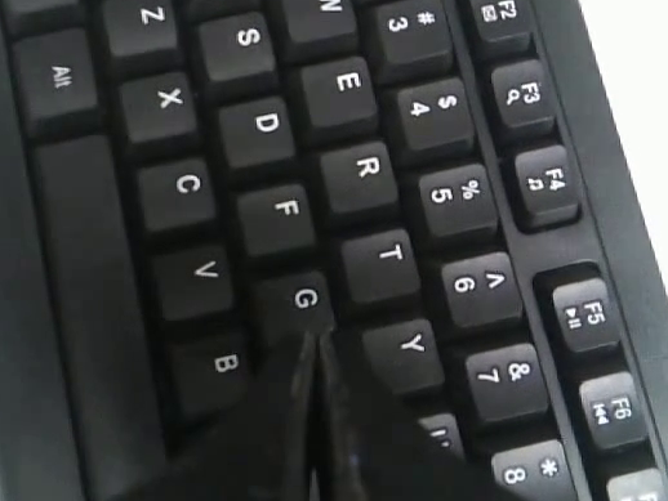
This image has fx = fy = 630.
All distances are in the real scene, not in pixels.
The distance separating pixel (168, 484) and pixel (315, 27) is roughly 10.0 cm.
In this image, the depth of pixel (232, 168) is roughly 13.1 cm.
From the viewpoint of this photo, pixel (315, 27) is 13.5 cm away.
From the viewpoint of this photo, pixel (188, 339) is 12.8 cm away.
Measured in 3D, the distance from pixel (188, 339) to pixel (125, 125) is 4.6 cm.
